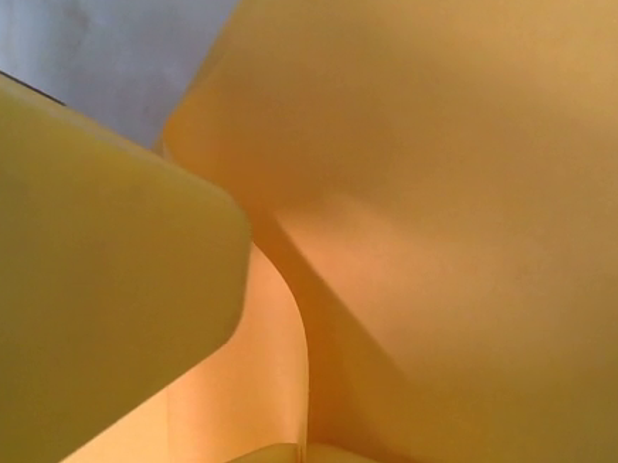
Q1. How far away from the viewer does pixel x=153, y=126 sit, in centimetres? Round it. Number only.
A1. 11

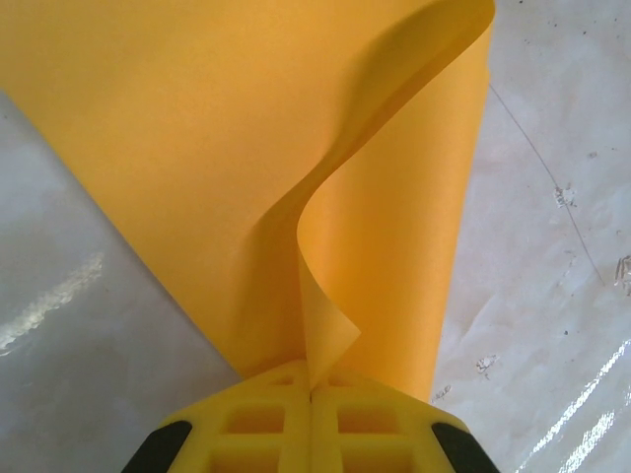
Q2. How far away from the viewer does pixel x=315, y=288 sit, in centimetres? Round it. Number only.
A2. 8

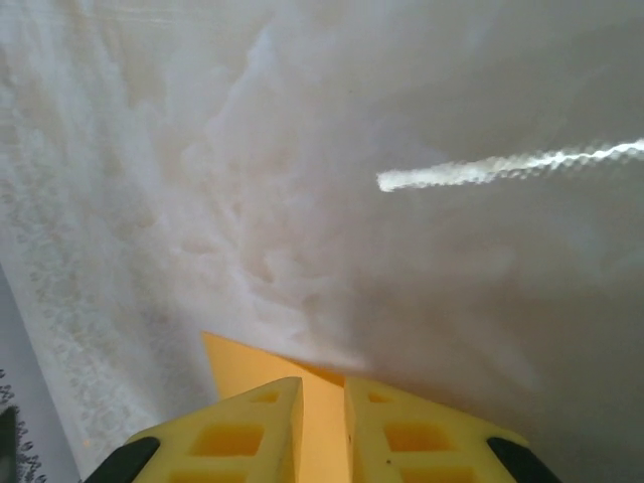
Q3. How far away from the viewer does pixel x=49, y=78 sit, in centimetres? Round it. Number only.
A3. 19

